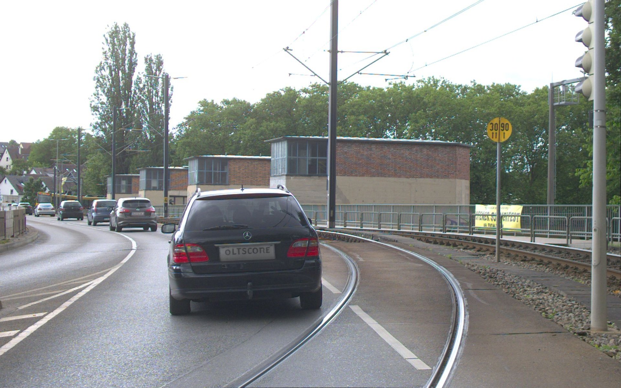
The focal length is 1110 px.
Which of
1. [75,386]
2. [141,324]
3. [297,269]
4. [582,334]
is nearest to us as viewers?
[75,386]

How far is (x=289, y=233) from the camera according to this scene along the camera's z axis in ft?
37.2

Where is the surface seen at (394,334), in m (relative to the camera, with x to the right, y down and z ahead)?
(0.90, 1.50, 11.59)

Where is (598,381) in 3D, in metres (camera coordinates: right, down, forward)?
(2.23, 1.46, 8.52)

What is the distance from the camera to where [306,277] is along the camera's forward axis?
1128 centimetres

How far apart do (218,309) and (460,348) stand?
2.47 meters

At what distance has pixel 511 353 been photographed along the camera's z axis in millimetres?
9979

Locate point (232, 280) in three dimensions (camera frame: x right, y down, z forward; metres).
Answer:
(-0.76, 0.90, 11.11)

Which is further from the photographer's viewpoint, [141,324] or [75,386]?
[141,324]

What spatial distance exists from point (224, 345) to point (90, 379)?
2105 millimetres

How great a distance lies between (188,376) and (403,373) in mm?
1778

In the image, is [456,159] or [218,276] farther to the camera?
[456,159]

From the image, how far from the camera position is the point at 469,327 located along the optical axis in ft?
39.7

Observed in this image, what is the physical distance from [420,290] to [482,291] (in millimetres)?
915

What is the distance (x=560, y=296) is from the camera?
53.7ft

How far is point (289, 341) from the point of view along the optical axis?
11.1 m

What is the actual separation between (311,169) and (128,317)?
57574 millimetres

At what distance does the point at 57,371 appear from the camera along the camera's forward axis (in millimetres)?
9697

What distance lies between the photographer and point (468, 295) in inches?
615

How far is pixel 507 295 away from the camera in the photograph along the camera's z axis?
15451 millimetres

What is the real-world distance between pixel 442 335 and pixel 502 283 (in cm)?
698

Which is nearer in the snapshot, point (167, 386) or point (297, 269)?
point (167, 386)

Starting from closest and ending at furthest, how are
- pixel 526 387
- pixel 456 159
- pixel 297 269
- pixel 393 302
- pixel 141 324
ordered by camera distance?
pixel 526 387 → pixel 297 269 → pixel 141 324 → pixel 393 302 → pixel 456 159
